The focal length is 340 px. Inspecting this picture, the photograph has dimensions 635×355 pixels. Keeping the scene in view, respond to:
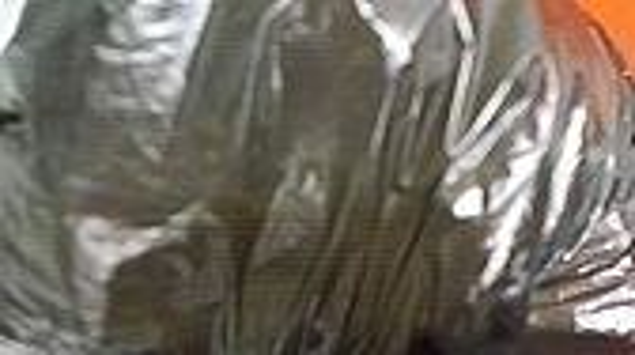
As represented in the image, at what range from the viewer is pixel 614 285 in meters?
0.133

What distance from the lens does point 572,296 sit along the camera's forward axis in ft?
0.430

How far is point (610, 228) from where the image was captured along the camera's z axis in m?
0.132

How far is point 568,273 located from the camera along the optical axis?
0.129 meters

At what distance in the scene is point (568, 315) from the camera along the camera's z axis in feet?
0.430

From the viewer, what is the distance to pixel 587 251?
0.423ft

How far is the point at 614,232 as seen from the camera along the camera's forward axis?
13.3 cm

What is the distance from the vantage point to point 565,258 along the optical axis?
12.4cm

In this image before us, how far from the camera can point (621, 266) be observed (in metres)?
0.134
